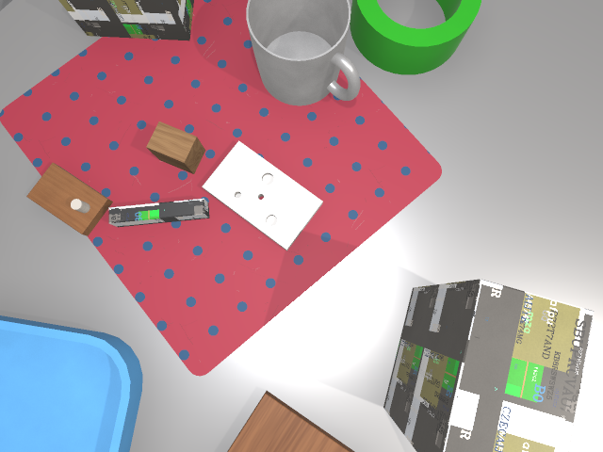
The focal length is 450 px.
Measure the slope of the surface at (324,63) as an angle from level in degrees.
89
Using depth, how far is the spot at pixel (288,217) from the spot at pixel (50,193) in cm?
21
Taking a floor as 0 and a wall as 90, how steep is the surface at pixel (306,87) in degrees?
88
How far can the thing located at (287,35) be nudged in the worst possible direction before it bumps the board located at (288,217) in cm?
5
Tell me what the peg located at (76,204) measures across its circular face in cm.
1
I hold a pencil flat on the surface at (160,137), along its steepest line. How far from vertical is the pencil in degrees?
90
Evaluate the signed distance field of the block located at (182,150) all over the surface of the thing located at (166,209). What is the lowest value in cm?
3
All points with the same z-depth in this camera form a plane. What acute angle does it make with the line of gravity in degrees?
80
